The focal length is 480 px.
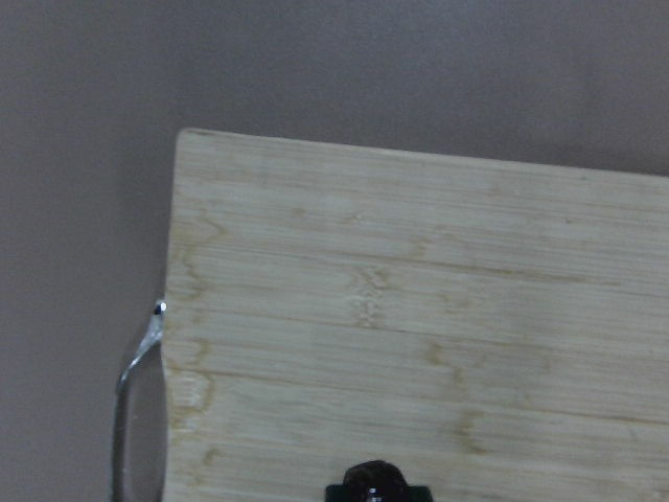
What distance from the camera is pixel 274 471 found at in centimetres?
17.4

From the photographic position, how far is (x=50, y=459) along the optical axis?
0.636 ft

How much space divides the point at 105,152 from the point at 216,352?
0.09 m

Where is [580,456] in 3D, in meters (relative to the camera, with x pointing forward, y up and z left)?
(0.172, -0.074, -0.087)

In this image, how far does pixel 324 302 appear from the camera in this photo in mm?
171

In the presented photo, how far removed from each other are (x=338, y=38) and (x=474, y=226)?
0.09 m

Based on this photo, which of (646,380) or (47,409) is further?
(47,409)

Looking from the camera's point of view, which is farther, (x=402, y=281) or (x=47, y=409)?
(x=47, y=409)

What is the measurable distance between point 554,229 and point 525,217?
0.037 ft

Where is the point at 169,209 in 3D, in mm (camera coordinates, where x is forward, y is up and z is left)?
(188, 15, 65)

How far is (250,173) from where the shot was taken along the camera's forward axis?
0.17 meters

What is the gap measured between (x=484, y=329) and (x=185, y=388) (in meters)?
0.11

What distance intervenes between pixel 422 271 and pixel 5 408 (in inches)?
6.87

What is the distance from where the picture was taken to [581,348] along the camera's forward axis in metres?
0.17

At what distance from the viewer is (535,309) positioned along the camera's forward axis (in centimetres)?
17.0

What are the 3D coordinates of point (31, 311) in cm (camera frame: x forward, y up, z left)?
(19.2, -2.5, 12.1)

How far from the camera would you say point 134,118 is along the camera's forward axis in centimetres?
18.7

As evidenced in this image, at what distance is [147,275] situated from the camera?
7.45 inches

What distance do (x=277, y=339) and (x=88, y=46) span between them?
13.4cm

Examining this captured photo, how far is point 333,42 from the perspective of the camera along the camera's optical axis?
0.18 m
